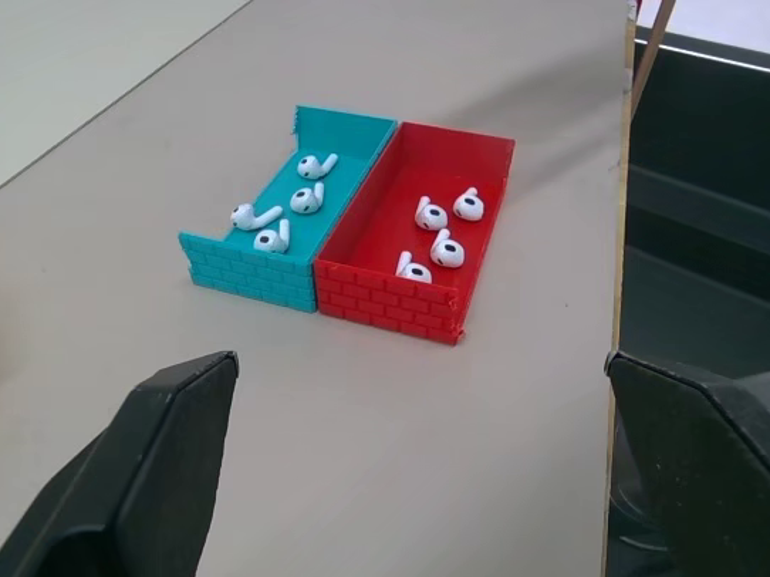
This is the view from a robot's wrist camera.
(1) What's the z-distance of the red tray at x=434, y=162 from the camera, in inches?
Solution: 13.9
